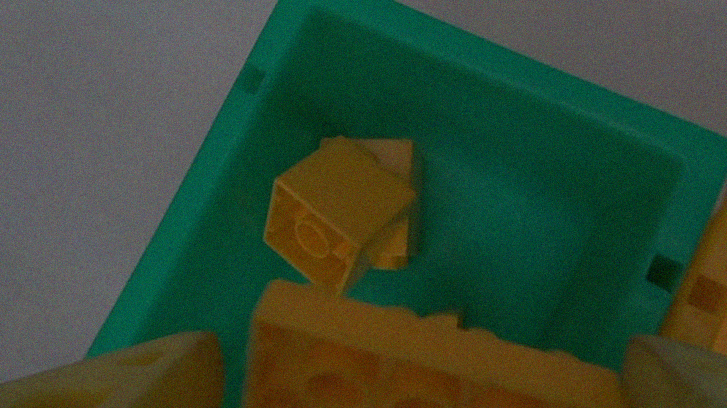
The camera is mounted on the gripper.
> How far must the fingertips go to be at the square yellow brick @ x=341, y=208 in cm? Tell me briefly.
6.7 centimetres.
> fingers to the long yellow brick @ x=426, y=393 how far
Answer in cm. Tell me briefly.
Distance is 0.8 centimetres.
